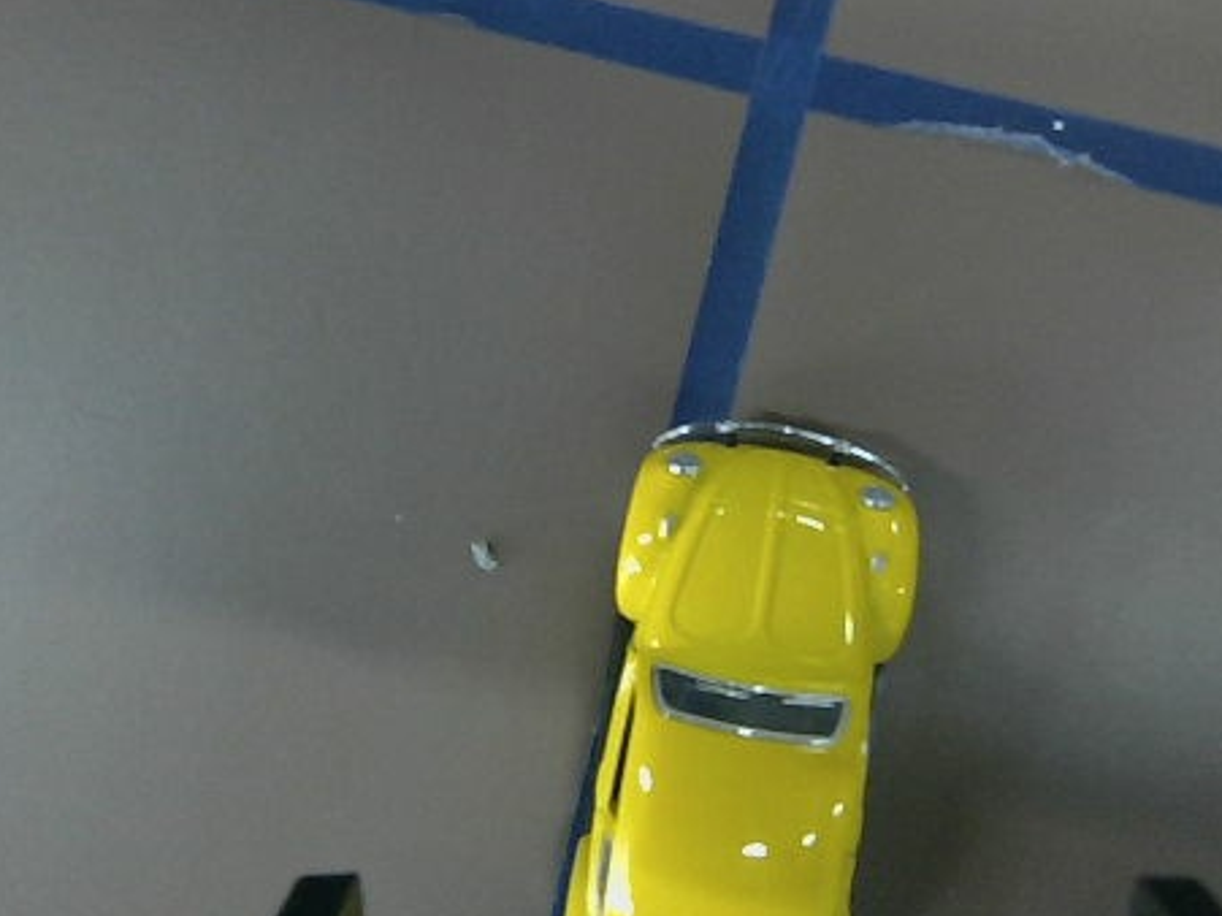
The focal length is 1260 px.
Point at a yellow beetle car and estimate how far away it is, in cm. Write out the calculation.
Pixel: (770, 559)
Endpoints: (605, 740), (864, 783)
Span in pixels = √((864 − 605)² + (783 − 740)²) = 263 px
Real span ≈ 4.0 cm
Distance from the camera = focal length × real span / span in pixels = 1260 × 4.0 / 263 = 19.2 cm
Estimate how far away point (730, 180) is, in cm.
21.8
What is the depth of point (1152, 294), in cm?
21.4
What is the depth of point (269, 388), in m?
0.225
